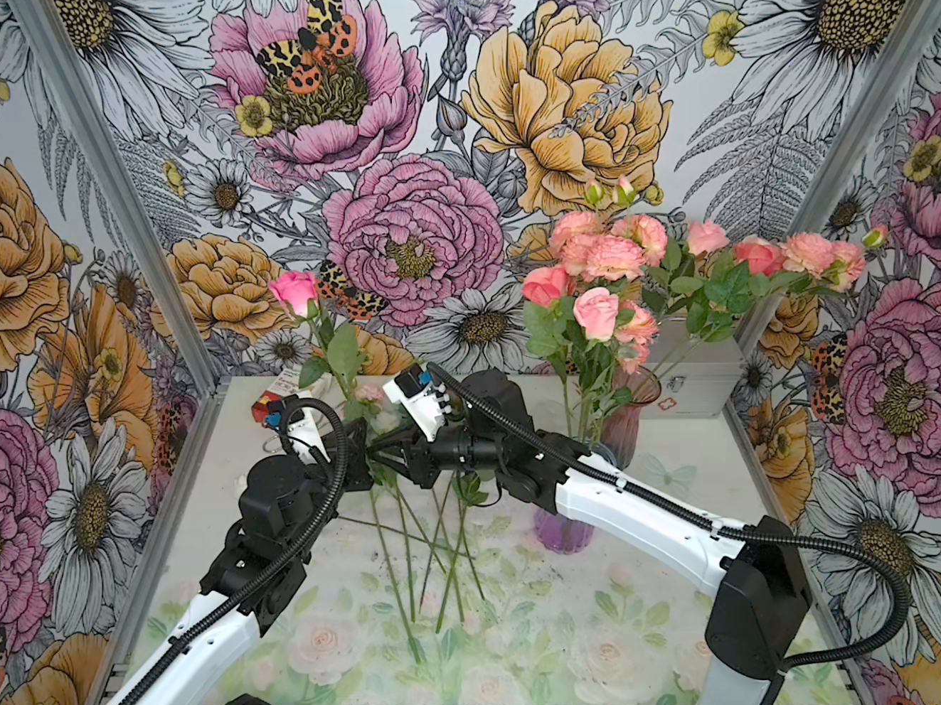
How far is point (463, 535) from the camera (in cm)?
97.4
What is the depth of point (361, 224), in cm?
99.0
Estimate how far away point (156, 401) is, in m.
1.06
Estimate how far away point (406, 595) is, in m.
0.91
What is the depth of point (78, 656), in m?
0.83
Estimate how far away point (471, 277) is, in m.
1.08
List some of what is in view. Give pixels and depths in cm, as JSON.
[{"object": "dark pink glass vase", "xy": [621, 422], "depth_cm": 98.2}]
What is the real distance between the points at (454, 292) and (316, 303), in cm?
50.0
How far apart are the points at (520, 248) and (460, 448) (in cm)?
53.3
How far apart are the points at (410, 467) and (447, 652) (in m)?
0.35
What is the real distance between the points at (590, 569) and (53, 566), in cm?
83.7
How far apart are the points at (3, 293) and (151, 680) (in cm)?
55.1
